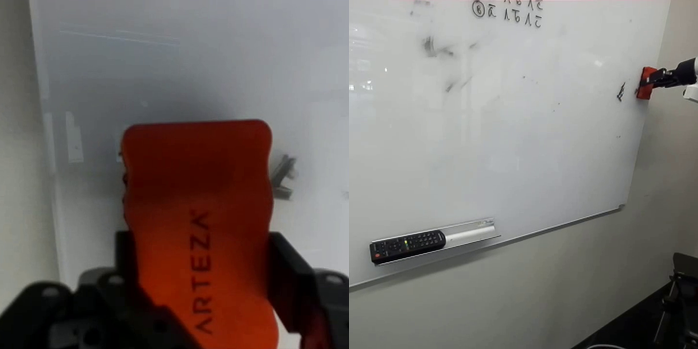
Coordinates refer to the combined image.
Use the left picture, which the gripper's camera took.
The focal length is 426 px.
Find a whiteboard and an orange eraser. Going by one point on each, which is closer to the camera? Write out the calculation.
Whiteboard: pixel (342, 64), depth ≈ 19.0 cm
Orange eraser: pixel (199, 174), depth ≈ 15.4 cm
Depths: 15.4 < 19.0
Closer to the camera: orange eraser
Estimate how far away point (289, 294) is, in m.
0.137
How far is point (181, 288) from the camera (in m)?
0.155
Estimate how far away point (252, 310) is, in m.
0.156
